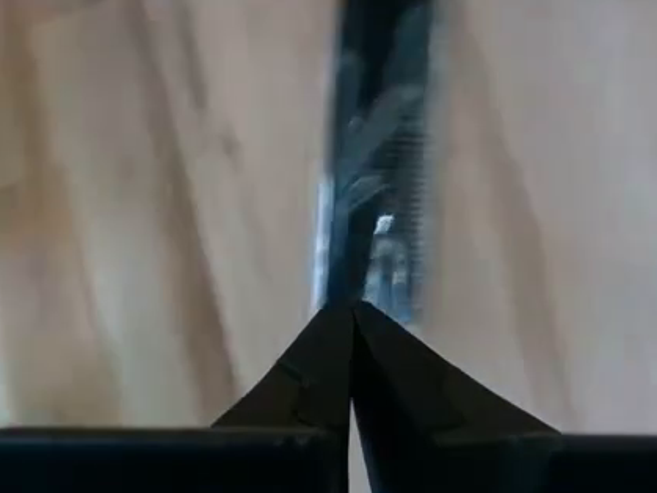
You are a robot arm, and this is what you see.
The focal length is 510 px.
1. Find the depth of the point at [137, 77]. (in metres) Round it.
I'd estimate 0.16 m.
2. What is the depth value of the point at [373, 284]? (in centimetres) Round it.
Somewhere near 15 cm.
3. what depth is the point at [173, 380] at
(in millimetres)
164 mm from the camera.
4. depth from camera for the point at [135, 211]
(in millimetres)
Depth: 162 mm.
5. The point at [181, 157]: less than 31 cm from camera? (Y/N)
Y
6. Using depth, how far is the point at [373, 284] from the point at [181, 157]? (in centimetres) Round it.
roughly 7 cm
